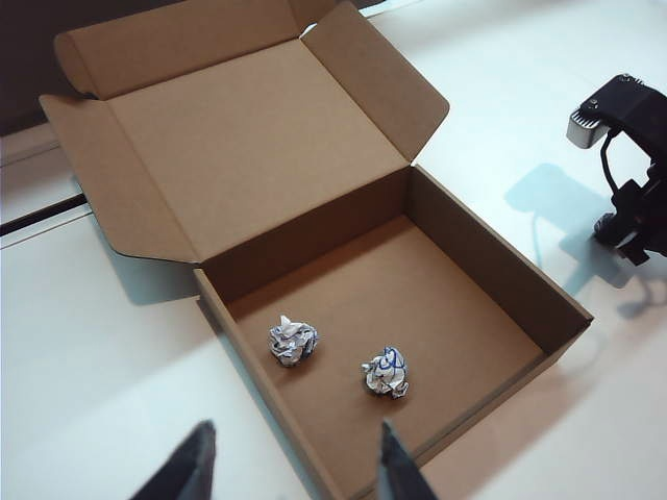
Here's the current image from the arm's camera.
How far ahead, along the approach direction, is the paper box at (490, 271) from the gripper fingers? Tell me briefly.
Estimated 10.2 in.
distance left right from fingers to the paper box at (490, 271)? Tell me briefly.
Approximately 4.9 in to the right.
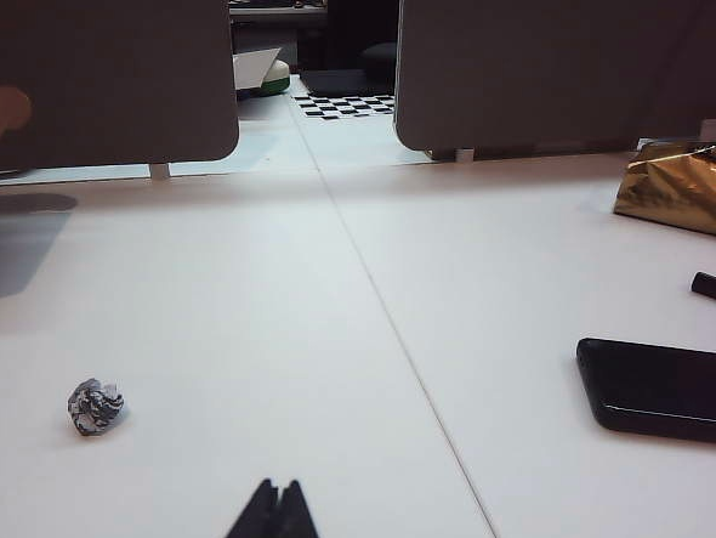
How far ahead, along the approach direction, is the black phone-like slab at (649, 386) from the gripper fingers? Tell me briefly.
Estimated 7.7 in.
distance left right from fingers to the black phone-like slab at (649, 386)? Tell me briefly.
Approximately 7.6 in to the right.
